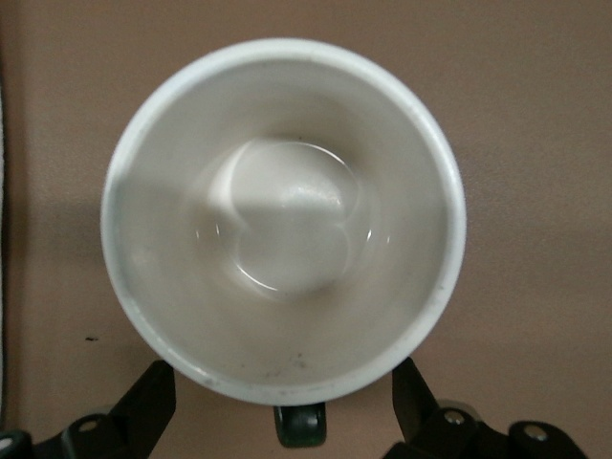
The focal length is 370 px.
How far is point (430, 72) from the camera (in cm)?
17.4
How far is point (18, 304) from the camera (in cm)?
18.2
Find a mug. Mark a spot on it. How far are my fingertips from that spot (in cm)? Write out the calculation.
Where the fingertips would meet: pixel (284, 365), depth ≈ 16.4 cm
Mug: pixel (283, 206), depth ≈ 17.3 cm
Forward = object depth - fingertip depth = 17.3 - 16.4 = 0.9 cm
Right of the fingertips ≈ -0.1 cm
Down from the fingertips ≈ -7.1 cm
Straight-line distance = √(forward² + right² + down²) = √(0.9² + (-0.1)² + (-7.1)²) = 7.2 cm
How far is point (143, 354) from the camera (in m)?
0.18
